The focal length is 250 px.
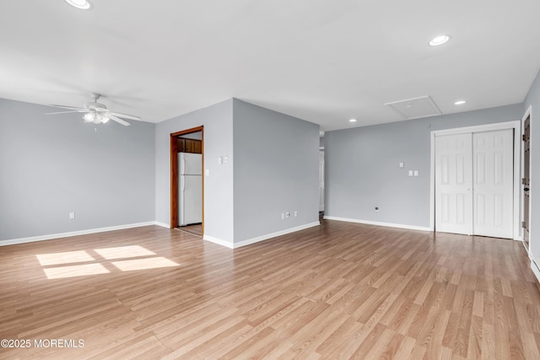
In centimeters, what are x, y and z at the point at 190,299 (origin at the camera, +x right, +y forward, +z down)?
(-77, 241, 115)

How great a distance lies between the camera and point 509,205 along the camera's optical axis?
15.2 ft

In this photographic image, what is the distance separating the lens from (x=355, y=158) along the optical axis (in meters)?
6.44

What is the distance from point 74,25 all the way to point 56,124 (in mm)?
3522

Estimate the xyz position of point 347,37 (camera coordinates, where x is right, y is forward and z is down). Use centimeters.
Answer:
(72, 236, -134)

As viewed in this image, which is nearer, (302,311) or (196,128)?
(302,311)

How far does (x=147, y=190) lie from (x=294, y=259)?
4.26 m

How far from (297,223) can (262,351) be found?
12.6ft

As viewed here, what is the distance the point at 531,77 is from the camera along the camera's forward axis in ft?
10.8

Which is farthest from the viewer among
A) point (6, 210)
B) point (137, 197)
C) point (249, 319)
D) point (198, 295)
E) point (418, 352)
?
point (137, 197)

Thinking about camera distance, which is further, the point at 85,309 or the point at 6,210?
the point at 6,210

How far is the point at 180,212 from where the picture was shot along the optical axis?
5887mm

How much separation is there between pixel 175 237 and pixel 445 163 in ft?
18.7

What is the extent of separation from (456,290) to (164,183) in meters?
5.66

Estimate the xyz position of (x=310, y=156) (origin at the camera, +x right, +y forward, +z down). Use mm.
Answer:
(963, 5910, -556)

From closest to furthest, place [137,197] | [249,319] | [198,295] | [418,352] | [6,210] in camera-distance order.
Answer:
[418,352] < [249,319] < [198,295] < [6,210] < [137,197]

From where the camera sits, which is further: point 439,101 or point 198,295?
point 439,101

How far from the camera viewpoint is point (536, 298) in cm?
241

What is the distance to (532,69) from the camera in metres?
3.05

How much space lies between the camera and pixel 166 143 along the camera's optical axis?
5.86 meters

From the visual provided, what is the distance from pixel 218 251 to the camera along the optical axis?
396cm

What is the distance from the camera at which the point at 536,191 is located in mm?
3172

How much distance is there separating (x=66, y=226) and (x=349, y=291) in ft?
17.5
